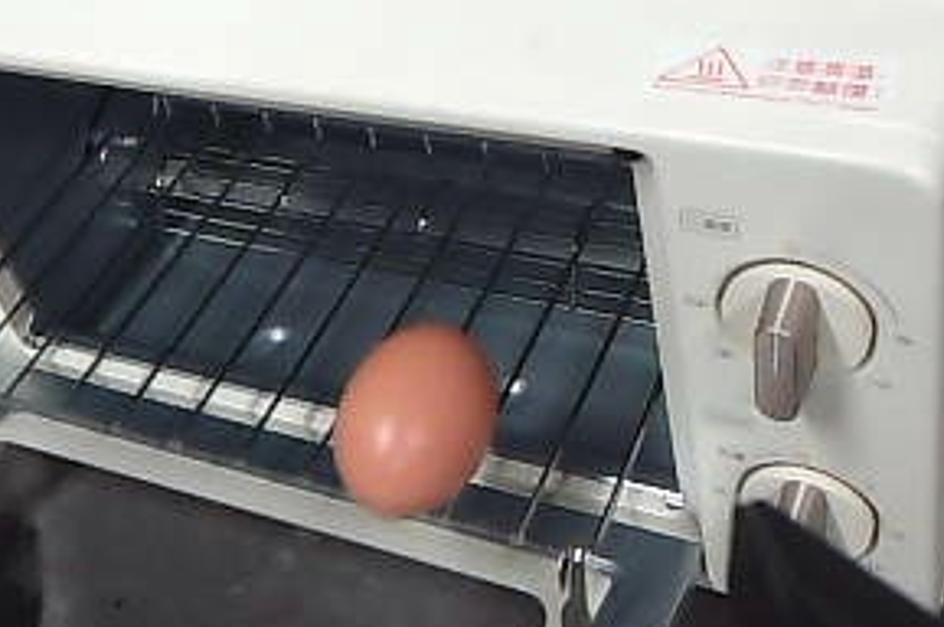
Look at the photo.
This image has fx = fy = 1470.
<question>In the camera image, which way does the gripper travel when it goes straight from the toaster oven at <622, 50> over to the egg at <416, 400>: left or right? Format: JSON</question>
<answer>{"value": "left"}</answer>
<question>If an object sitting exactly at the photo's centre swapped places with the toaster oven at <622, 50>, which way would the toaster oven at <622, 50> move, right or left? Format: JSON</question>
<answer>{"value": "left"}</answer>
